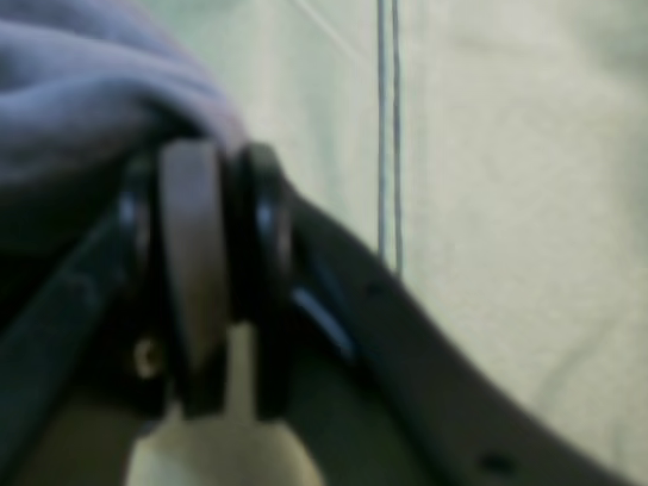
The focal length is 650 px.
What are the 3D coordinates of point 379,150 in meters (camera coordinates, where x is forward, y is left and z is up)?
(0.228, -0.018, 0.031)

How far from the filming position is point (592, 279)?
0.236 m

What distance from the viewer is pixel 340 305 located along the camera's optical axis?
8.1 centimetres

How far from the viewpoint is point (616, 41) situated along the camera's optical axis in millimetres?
262

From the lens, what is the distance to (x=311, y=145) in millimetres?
223

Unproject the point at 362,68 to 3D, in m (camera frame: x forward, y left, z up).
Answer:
(0.235, -0.012, 0.061)

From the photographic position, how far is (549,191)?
0.788 feet

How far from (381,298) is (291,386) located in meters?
0.025

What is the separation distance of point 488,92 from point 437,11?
0.036m

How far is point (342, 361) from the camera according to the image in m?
0.078

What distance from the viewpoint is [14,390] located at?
0.208 feet

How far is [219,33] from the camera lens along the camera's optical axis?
22.4 cm

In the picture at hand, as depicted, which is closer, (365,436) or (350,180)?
(365,436)

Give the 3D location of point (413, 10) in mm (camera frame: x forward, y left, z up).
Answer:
(245, -31, 85)

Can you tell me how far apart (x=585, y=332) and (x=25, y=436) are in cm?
20.6

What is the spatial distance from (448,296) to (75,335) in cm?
16.4

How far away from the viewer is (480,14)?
25.2 centimetres

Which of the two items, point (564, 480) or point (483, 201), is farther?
point (483, 201)

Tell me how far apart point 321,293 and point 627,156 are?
0.200 meters

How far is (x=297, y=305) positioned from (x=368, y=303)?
1.2cm
